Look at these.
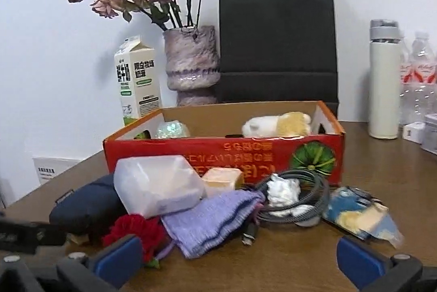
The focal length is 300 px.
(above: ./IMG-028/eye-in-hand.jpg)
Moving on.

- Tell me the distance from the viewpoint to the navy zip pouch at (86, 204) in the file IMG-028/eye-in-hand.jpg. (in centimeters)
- 28 cm
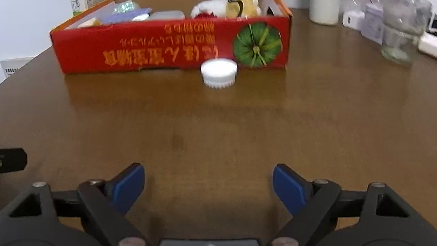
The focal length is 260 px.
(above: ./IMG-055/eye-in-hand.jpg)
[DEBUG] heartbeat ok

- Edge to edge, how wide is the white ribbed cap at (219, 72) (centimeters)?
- 4 cm
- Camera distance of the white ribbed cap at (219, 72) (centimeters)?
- 28 cm
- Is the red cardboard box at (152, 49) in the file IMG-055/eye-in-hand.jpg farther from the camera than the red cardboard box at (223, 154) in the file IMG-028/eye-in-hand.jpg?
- No
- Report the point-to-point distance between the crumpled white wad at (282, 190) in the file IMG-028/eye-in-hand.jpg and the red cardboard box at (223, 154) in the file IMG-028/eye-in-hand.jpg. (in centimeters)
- 10 cm
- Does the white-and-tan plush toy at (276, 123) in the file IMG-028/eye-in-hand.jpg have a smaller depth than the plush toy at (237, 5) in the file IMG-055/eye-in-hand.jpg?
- No
